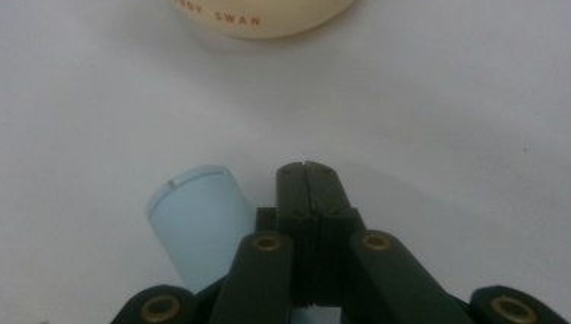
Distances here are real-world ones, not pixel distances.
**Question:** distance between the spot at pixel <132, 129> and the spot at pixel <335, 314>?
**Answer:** Close to 11.0 centimeters.

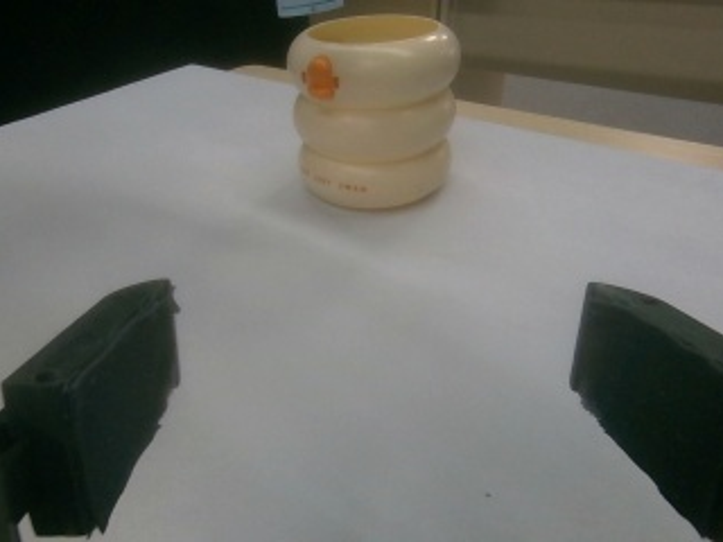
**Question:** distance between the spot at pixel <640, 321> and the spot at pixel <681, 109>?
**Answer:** Close to 166.6 centimeters.

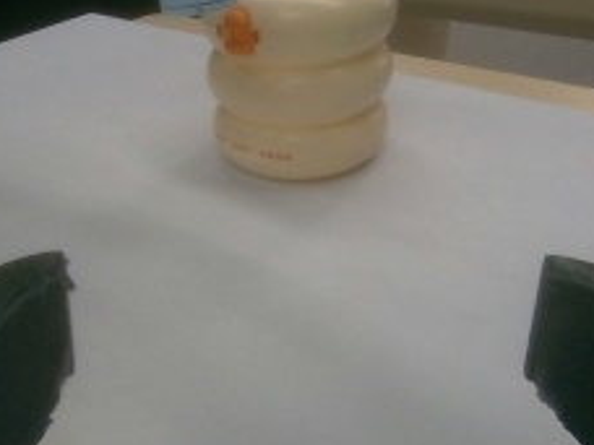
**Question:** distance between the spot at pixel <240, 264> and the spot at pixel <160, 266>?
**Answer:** Close to 3.8 centimeters.

